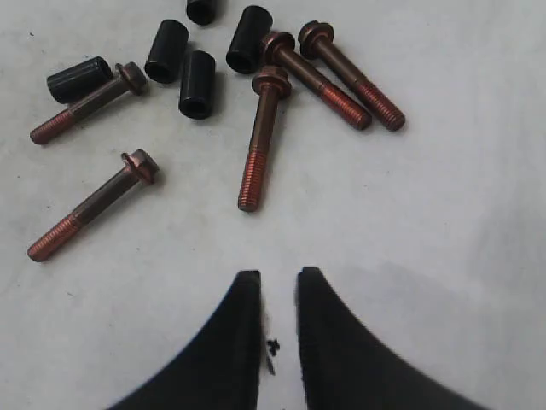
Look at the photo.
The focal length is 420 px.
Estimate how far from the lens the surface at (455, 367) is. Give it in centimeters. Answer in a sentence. Seen from the camera, the surface at (455, 367) lies at a depth of 13.8cm.
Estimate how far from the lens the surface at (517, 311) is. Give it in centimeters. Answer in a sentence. Seen from the camera, the surface at (517, 311) lies at a depth of 14.1cm.
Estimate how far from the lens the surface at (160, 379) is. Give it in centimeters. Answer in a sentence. Seen from the camera, the surface at (160, 379) lies at a depth of 7.4cm.
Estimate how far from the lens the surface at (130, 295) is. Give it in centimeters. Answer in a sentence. Seen from the camera, the surface at (130, 295) lies at a depth of 18.0cm.
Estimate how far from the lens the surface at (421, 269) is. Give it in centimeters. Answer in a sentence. Seen from the camera, the surface at (421, 269) lies at a depth of 15.5cm.
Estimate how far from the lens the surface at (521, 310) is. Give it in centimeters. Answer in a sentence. Seen from the camera, the surface at (521, 310) lies at a depth of 14.0cm.
